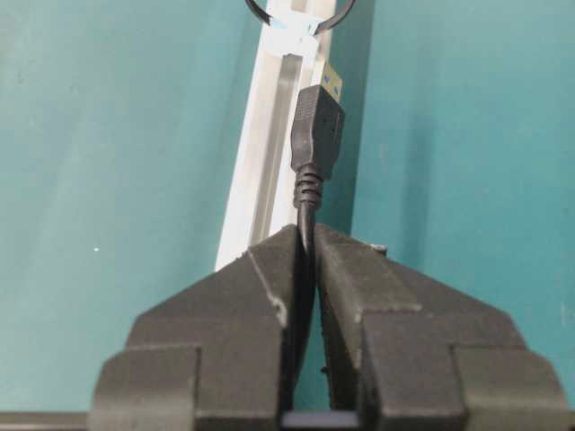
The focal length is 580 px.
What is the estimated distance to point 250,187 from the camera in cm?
22.5

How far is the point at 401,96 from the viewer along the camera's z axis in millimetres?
270

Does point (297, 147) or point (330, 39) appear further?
point (330, 39)

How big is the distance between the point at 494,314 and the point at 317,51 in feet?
0.597

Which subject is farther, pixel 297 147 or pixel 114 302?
pixel 114 302

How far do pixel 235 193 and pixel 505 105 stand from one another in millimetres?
138

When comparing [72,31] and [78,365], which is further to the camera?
[72,31]

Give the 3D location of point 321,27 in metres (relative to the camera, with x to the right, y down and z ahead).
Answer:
(0.015, -0.080, 0.237)

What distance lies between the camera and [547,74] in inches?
11.10

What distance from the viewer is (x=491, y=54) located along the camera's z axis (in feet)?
0.935

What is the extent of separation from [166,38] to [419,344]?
0.781ft

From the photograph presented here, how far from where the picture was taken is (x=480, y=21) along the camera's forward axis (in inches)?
11.52

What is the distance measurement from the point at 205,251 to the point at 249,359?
0.540ft

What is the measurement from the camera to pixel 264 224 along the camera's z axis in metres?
0.220

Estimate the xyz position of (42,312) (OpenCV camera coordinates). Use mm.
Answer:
(-90, 33, 219)

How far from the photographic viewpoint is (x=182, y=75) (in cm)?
26.8

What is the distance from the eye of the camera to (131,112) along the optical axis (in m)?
0.258

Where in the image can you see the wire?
(316, 136)
